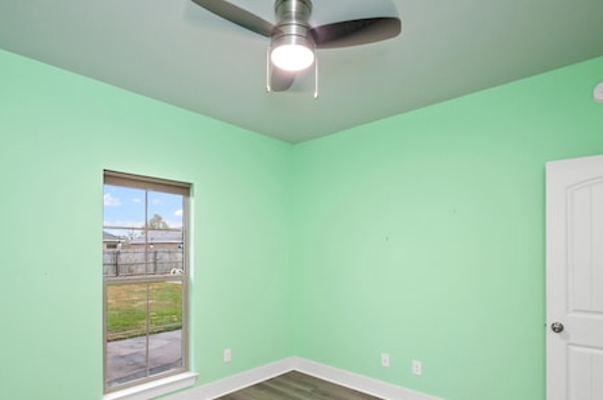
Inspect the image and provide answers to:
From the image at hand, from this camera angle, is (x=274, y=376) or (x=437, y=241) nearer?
(x=437, y=241)

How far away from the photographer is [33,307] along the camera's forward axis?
2209 millimetres

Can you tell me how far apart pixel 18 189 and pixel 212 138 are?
1.62 metres

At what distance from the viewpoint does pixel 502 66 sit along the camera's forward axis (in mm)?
2493

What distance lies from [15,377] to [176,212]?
5.46ft

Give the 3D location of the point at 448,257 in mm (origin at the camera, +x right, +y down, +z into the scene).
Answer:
(1260, 515, 2897)

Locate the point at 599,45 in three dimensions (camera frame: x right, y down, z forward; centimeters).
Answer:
(186, -95, 225)

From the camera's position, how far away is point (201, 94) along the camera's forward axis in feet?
9.53

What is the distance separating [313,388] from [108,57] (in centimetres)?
336

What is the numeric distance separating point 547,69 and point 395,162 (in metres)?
1.29

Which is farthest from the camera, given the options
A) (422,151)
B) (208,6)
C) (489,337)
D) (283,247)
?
(283,247)

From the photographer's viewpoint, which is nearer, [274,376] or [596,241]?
[596,241]

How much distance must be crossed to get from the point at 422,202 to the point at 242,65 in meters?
1.91

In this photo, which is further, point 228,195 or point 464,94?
point 228,195

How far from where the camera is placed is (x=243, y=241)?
3.59 meters

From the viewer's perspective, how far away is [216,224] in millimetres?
3372

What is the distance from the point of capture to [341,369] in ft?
11.4

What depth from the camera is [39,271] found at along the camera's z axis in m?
2.27

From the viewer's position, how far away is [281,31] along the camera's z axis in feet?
5.68

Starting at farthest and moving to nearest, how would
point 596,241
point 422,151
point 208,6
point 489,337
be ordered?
point 422,151 > point 489,337 > point 596,241 > point 208,6

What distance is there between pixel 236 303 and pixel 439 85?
2.73 meters

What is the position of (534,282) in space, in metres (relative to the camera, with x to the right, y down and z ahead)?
(1.72, 0.62, 2.48)

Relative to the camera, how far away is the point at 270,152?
4009 millimetres
